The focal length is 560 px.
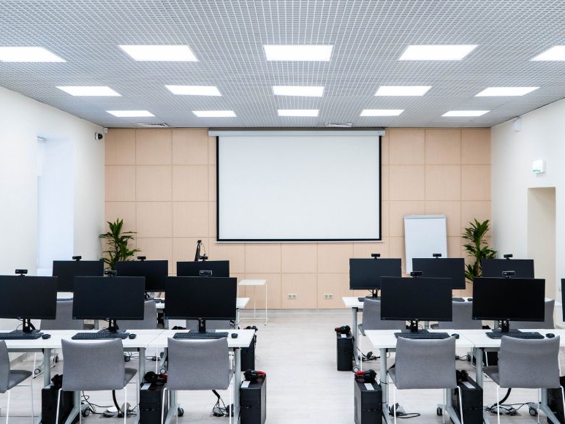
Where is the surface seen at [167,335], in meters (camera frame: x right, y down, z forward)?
(-1.08, 1.17, 5.29)

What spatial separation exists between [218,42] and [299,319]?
6.12 meters

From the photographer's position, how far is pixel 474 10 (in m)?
4.05

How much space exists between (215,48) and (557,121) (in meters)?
5.10

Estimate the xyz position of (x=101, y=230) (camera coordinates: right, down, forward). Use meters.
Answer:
(-3.26, 0.34, 10.23)

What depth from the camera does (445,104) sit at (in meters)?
7.86

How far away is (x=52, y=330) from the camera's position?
5914 millimetres

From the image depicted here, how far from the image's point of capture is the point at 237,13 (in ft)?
13.6

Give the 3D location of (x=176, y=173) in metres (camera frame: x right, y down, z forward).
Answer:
(-1.96, -0.71, 10.40)

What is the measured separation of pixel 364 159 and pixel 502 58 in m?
4.98

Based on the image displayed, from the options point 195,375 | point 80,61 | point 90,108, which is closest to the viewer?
point 195,375

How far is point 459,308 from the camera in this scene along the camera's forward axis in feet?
20.3

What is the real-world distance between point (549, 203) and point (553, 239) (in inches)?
22.4

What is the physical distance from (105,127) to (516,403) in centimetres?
814

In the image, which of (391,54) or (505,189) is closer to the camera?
(391,54)

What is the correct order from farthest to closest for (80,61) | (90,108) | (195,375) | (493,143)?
(493,143), (90,108), (80,61), (195,375)

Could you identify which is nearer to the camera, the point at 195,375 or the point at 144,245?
the point at 195,375

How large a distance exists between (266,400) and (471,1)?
399 cm

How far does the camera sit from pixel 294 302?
1033 centimetres

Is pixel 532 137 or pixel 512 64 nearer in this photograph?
pixel 512 64

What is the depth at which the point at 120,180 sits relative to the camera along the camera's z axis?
34.1 feet

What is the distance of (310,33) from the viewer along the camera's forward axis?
15.1 feet

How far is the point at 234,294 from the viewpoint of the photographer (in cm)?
513
